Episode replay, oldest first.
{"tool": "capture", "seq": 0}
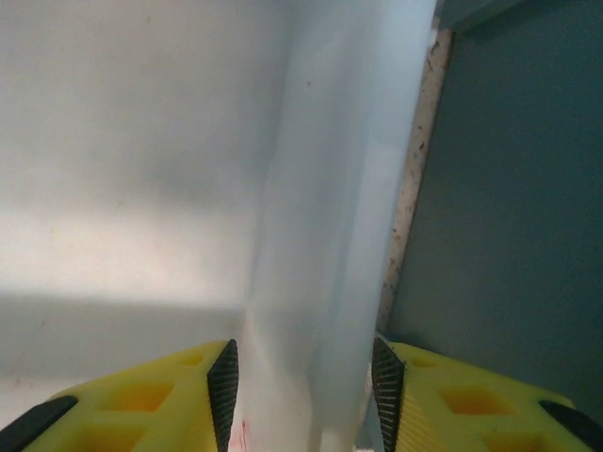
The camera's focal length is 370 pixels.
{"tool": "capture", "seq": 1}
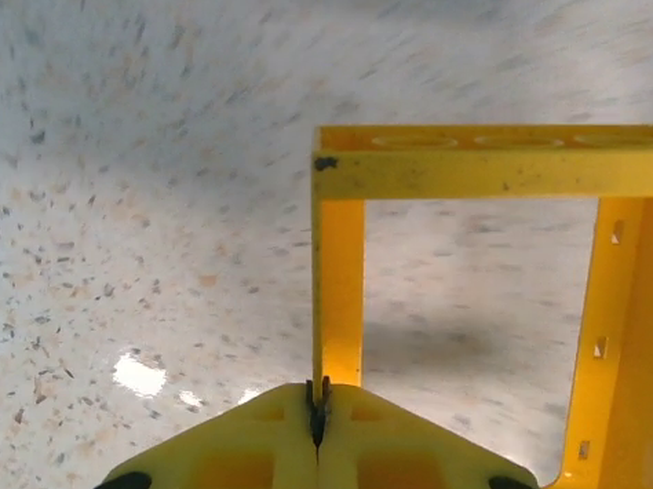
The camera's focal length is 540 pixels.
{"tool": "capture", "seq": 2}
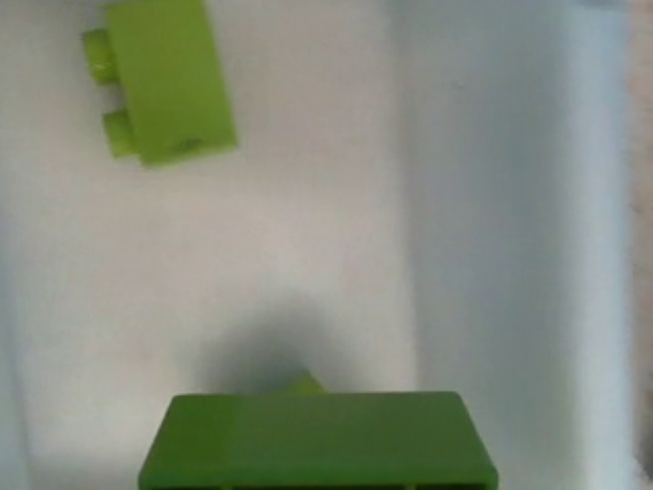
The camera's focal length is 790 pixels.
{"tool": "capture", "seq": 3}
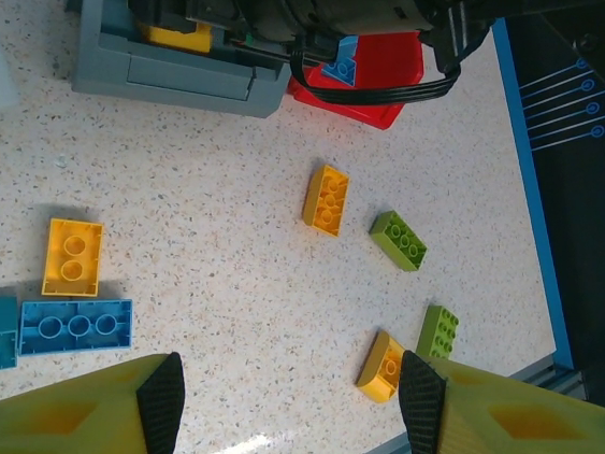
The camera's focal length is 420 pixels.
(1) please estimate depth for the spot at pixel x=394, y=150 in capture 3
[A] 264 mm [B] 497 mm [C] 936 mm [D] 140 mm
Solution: B
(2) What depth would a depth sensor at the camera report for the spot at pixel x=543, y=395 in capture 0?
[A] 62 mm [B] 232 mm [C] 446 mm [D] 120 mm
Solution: A
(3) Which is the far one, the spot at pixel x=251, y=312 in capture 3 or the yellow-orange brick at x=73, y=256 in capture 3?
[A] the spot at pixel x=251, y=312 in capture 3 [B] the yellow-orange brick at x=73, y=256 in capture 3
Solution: A
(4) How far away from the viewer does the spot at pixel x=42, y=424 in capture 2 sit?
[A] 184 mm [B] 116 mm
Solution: A
